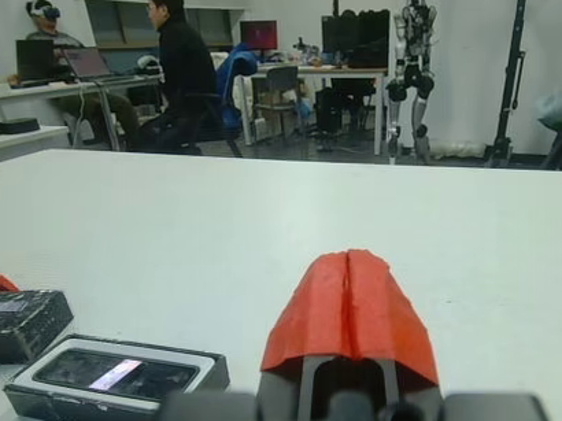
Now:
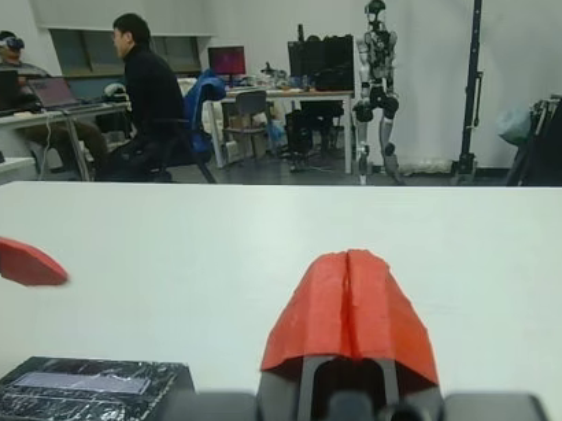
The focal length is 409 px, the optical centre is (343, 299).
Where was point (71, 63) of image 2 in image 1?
[106, 34]
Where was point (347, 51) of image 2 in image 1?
[383, 27]
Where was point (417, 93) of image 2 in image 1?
[454, 73]
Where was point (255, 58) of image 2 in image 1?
[287, 33]
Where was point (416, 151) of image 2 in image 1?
[448, 133]
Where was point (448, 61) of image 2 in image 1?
[489, 39]
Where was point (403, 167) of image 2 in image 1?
[434, 150]
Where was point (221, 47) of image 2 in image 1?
[253, 21]
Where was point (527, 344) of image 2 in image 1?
out of view
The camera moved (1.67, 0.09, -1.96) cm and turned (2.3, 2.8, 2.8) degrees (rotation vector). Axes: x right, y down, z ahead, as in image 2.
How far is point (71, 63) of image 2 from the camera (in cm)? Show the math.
Same point in image 1: (106, 34)
Lens distortion: small
Corrected for the turn = (106, 34) rotated by (-2.3, -2.8, -2.8) degrees = (72, 61)
Disparity in y = 61 - 63 = -2 px, too small to triangulate
Estimated depth: about 330.5 cm
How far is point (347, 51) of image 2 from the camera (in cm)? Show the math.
Same point in image 1: (383, 27)
Lens distortion: small
Corrected for the turn = (383, 27) rotated by (-2.3, -2.8, -2.8) degrees = (350, 50)
Disparity in x = 350 - 347 = 3 px, too small to triangulate
Estimated depth: about 315.2 cm
